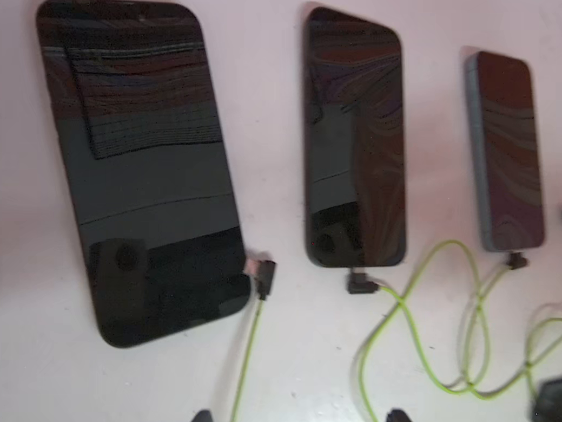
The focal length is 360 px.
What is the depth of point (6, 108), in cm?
15.4
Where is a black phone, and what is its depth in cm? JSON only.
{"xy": [500, 92], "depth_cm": 29.2}
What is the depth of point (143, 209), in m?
0.17
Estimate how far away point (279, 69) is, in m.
0.21
